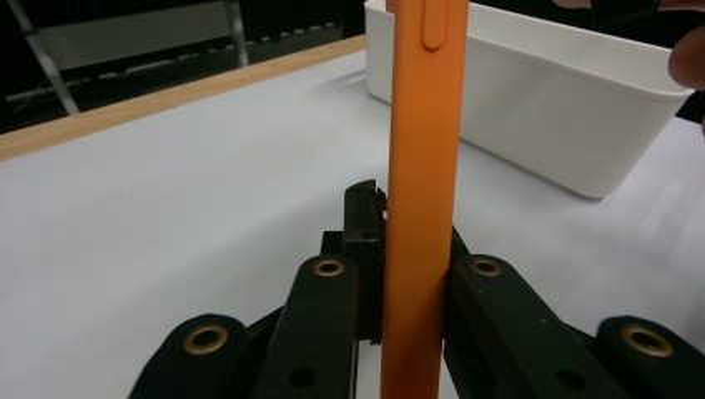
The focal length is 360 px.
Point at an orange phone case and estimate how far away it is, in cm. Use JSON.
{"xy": [431, 20], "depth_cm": 6.6}
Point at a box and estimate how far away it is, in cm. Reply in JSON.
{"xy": [574, 97], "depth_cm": 25.4}
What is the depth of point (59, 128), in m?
0.375
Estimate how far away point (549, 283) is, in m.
0.227
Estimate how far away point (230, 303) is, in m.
0.210
